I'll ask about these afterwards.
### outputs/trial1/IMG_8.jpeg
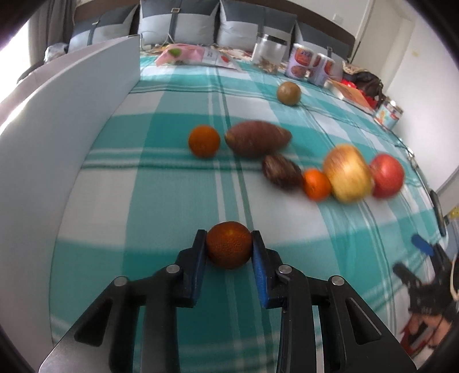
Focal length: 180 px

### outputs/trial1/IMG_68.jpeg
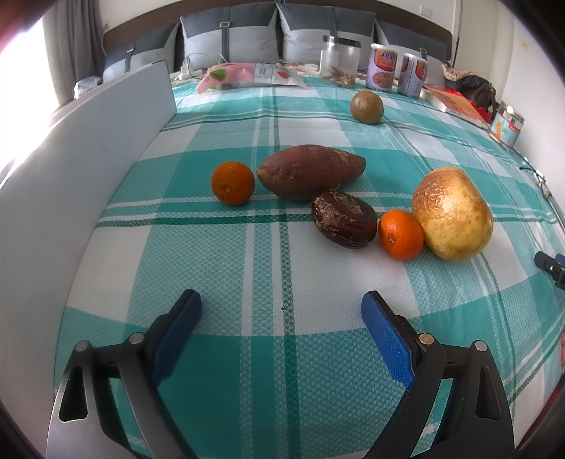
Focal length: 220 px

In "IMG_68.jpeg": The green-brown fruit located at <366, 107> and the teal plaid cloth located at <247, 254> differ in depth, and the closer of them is the teal plaid cloth.
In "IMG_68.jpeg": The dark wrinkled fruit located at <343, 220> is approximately 0.04 metres in width.
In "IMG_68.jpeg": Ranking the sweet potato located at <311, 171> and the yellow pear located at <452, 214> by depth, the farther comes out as the sweet potato.
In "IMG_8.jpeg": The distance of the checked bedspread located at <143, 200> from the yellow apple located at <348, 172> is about 0.19 metres.
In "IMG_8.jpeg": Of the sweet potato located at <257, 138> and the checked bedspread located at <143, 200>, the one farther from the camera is the sweet potato.
